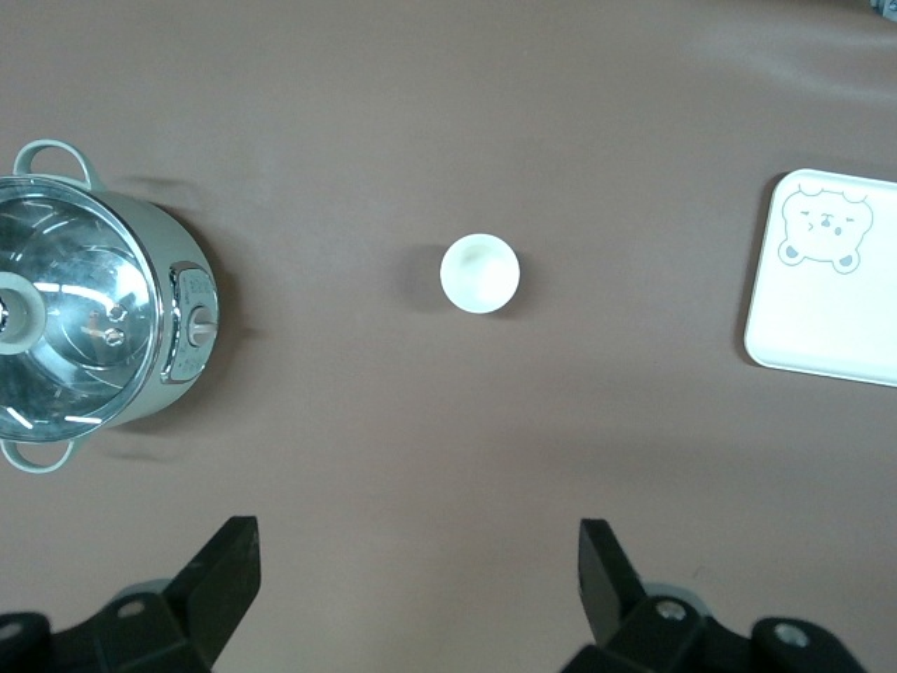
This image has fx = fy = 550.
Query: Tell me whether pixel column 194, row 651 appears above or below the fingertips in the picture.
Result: Pixel column 194, row 651 appears below the fingertips in the picture.
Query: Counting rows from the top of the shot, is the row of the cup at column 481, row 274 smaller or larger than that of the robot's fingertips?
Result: The row number is smaller for the cup at column 481, row 274.
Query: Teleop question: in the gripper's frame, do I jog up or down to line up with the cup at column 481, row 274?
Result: You'd move up.
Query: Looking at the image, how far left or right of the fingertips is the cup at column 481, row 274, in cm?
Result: Around 3.8cm right.
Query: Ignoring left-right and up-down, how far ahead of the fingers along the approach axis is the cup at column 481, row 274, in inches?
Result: That'd be 15.7in.
